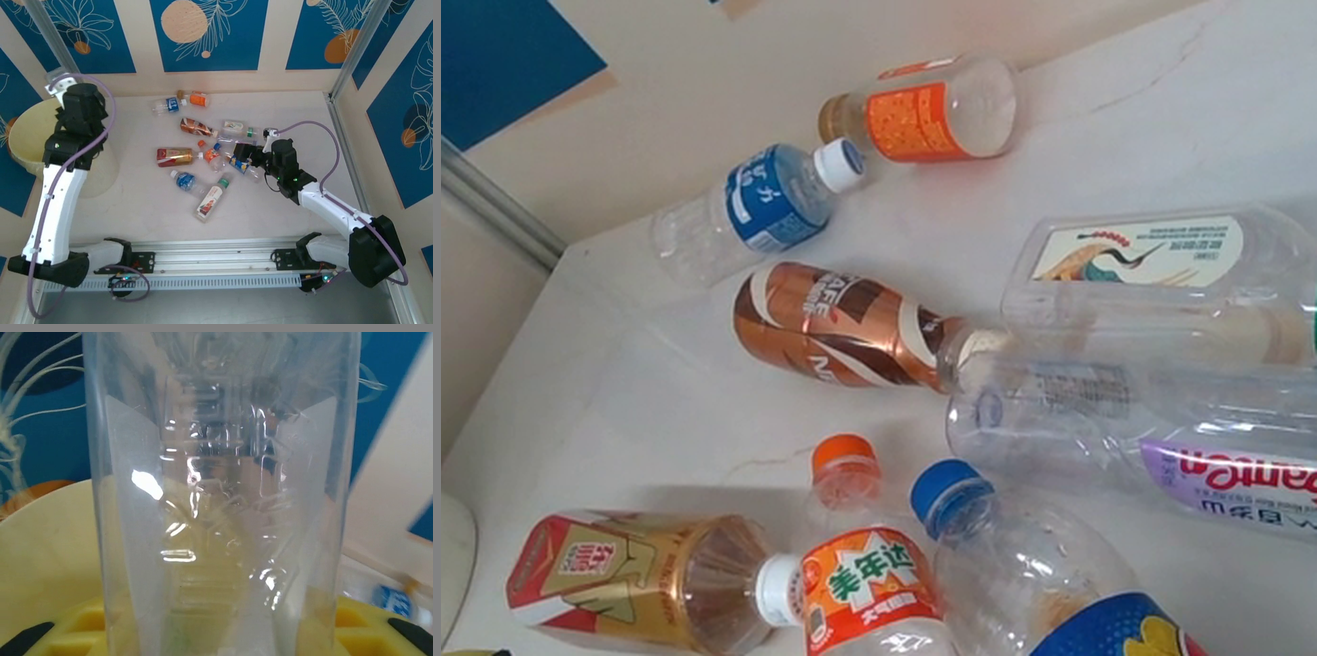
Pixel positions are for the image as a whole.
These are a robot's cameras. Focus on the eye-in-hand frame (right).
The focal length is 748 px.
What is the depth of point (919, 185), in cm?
48.8
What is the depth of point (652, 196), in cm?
72.1
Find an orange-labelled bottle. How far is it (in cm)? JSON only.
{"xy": [872, 655], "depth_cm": 25.5}
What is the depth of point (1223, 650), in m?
0.245
